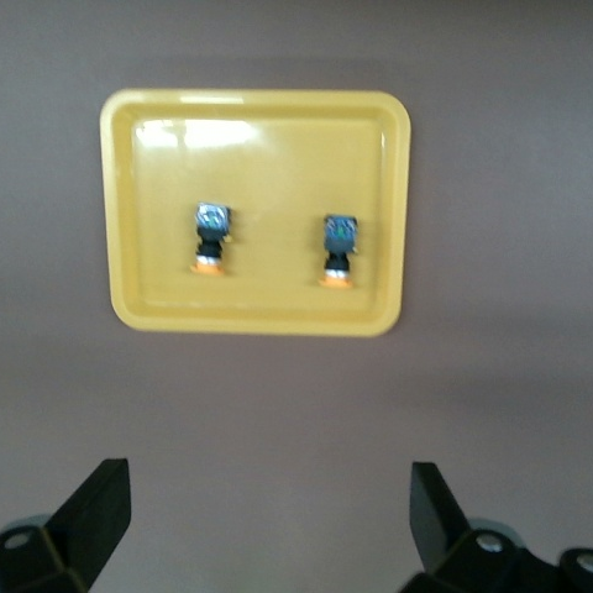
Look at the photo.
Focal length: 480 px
(1) Going 0.3 metres along the direction the fingers point: short of the yellow tray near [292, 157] still?
[A] Yes
[B] No
Solution: A
(2) Determine the vertical component, in the gripper camera image, of the yellow tray's offset from the gripper's pointing line.
[A] 0.17 metres up
[B] 0.17 metres down
Solution: A
